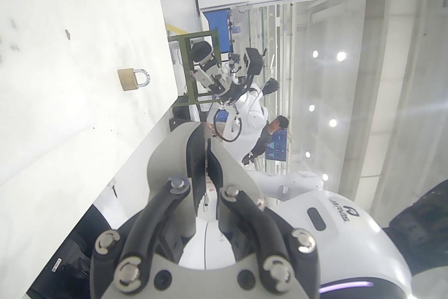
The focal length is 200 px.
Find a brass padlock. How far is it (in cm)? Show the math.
Location: (127, 75)
Endpoints: (133, 69), (135, 89)
Span in the image = sqrt((135 - 133)^2 + (89 - 69)^2) = 20 px
Real span ≈ 4.2 cm
Depth = focal length * real span / span in the image = 200 * 4.2 / 20 = 42.0 cm
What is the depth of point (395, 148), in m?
3.397
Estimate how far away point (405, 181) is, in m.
3.276
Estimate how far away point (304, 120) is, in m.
5.411
